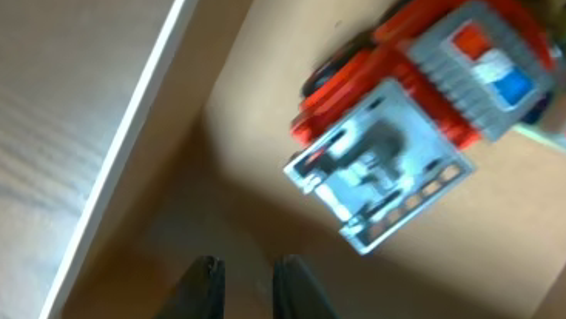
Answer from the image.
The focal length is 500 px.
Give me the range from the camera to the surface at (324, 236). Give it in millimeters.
246 millimeters

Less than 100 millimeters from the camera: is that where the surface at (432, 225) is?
no

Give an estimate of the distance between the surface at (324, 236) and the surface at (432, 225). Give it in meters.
0.050 meters

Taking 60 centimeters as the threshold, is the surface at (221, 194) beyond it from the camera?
no

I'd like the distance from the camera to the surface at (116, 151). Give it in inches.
5.4 inches

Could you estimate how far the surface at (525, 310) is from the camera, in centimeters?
24.7 centimeters

